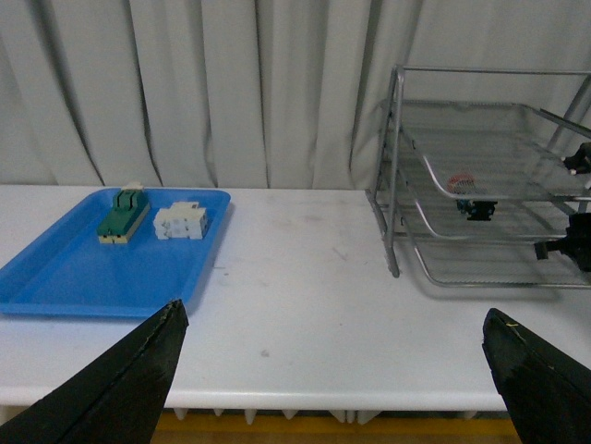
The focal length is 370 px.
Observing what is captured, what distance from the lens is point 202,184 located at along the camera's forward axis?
773 millimetres

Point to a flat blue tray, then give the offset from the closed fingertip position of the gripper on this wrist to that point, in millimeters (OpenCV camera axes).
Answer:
(84, 278), offset (-308, 51, 418)

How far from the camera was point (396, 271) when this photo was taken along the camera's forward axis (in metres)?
0.53

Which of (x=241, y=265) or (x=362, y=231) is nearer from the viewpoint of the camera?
(x=241, y=265)

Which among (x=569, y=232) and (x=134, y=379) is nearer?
(x=134, y=379)

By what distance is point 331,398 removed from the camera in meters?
0.37

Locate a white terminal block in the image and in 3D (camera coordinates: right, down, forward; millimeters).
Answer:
(180, 223), at (-184, -7, 592)

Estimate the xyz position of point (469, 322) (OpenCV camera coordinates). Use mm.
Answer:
(218, 119, 459)

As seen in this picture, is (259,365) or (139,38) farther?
(139,38)

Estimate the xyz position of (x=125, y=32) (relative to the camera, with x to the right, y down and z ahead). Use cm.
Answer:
(-27.9, -31.9, 60.0)

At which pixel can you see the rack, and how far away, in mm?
(480, 139), 685 mm

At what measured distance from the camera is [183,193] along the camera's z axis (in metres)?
0.70

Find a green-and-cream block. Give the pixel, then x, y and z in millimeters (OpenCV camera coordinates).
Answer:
(123, 217), at (-283, -16, 605)

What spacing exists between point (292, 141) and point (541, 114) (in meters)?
0.44

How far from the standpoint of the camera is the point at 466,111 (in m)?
0.67

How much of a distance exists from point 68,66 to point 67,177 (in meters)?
0.23

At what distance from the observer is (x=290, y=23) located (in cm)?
58.7

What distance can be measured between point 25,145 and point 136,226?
0.33 meters

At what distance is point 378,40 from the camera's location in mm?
602

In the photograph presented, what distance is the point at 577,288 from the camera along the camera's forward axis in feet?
1.66

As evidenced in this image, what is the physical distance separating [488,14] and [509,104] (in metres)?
0.16
